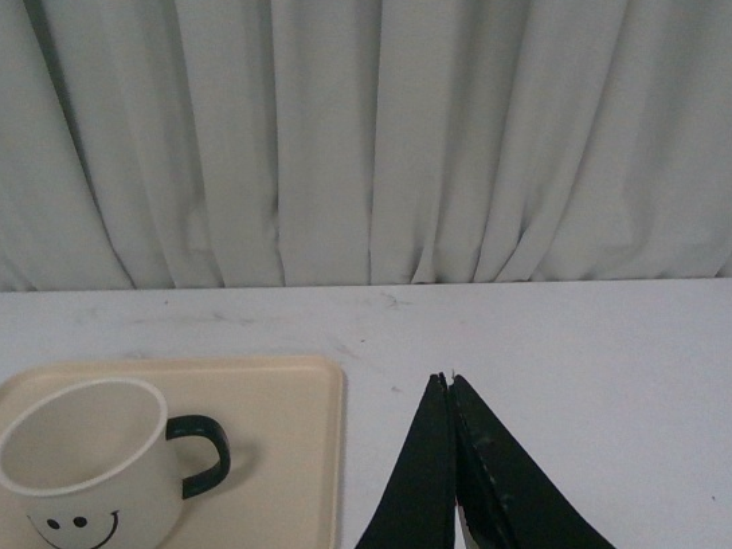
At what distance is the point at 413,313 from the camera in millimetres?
583

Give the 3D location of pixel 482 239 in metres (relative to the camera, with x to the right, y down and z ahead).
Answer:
(0.129, -0.039, 0.588)

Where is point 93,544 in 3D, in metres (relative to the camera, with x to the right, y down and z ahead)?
(-0.159, 0.158, 0.317)

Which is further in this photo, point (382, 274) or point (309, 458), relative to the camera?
point (382, 274)

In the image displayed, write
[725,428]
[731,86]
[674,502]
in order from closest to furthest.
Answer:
[674,502] → [725,428] → [731,86]

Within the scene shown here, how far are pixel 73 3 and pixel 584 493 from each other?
1.850 feet

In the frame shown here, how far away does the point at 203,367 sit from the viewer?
0.51 m

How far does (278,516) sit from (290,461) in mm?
48

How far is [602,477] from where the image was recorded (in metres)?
0.40

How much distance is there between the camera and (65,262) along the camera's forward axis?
0.61 metres

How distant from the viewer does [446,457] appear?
0.08 metres

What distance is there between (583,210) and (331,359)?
310 mm

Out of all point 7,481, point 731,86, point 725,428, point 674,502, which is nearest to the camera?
point 7,481

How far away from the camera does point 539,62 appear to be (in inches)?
18.07

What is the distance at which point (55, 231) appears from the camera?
22.69 inches

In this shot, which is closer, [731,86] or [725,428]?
[725,428]

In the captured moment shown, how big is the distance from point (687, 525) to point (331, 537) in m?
0.24

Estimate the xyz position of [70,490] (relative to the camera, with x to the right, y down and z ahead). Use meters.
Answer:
(-0.158, 0.116, 0.291)

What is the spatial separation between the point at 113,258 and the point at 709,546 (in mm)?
606

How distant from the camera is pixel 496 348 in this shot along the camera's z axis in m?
0.53

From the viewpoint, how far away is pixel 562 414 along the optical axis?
0.45 meters
